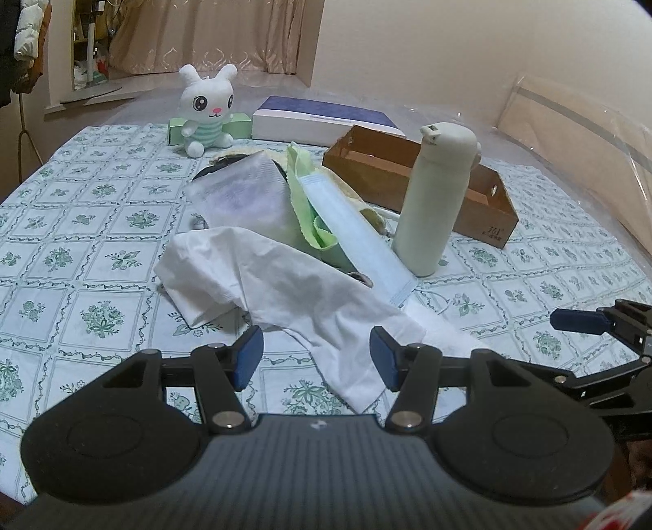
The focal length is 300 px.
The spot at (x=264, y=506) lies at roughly 0.04 m from the camera.
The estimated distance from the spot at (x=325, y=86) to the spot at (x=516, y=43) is 1.25 m.
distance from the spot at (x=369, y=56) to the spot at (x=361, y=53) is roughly 0.05 m
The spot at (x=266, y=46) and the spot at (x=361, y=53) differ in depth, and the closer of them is the spot at (x=361, y=53).
